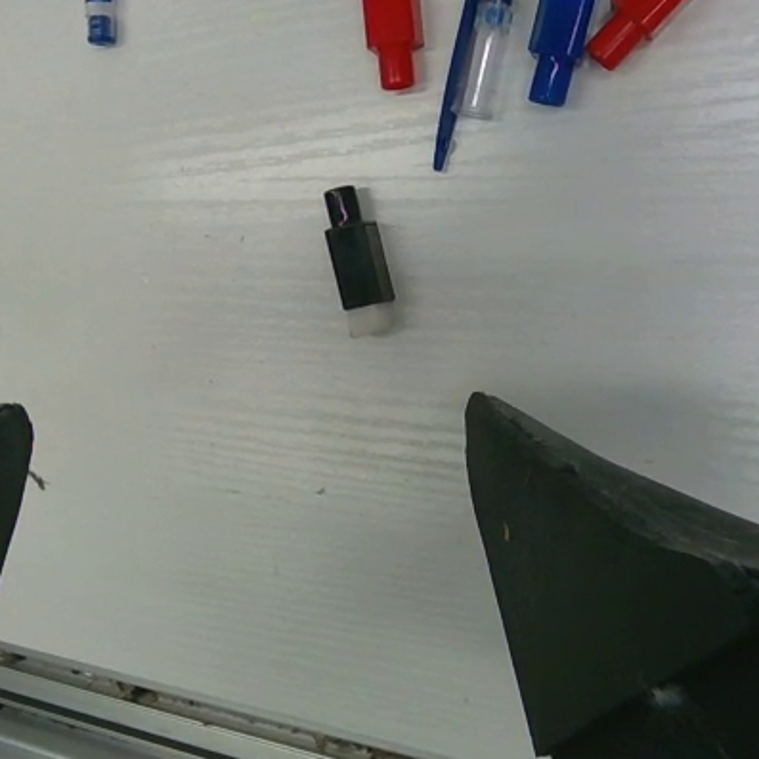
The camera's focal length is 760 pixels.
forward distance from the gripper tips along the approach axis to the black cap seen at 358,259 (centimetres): 6.1
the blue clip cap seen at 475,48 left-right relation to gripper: right
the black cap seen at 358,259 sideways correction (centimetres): right by 2.9
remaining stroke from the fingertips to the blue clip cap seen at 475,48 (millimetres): 93
